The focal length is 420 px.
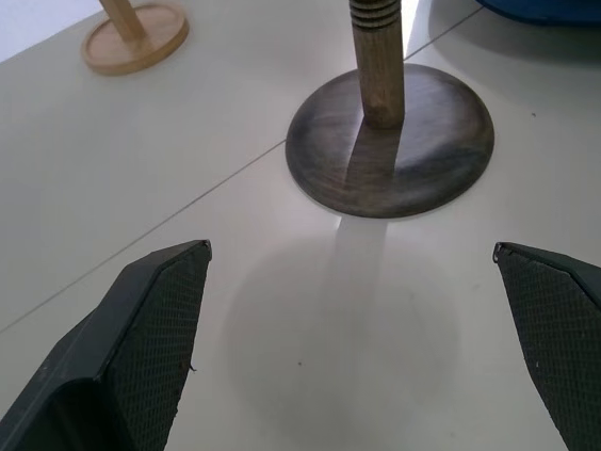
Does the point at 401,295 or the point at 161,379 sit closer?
the point at 161,379

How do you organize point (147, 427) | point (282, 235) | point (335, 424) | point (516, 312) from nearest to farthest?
point (147, 427) → point (516, 312) → point (335, 424) → point (282, 235)

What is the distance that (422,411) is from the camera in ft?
0.581

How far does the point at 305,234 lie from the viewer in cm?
25.4

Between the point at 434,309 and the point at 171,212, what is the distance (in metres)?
0.179

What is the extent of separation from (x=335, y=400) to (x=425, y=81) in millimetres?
228

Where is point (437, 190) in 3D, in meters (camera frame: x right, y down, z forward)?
(0.082, -0.021, 0.248)

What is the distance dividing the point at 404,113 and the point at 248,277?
15.1cm

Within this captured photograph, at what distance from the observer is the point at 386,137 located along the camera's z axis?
27.3 cm

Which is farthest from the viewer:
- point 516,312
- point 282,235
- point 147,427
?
point 282,235

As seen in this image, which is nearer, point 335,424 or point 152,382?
point 152,382

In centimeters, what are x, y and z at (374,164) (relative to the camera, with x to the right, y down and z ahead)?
(4.7, -3.9, 26.4)

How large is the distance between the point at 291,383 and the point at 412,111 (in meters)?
0.192

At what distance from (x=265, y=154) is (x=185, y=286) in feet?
0.728

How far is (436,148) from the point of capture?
26.2 cm

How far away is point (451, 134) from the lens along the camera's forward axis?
0.874ft

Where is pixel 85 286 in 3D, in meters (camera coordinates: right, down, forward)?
(-0.134, 0.038, 0.264)

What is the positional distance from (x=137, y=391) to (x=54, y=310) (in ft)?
0.762

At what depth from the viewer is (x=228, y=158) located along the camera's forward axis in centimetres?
30.3

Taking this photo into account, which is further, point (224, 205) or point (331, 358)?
point (224, 205)

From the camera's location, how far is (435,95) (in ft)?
0.947

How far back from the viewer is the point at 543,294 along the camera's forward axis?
0.081 m

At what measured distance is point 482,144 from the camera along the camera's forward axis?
26.0 cm
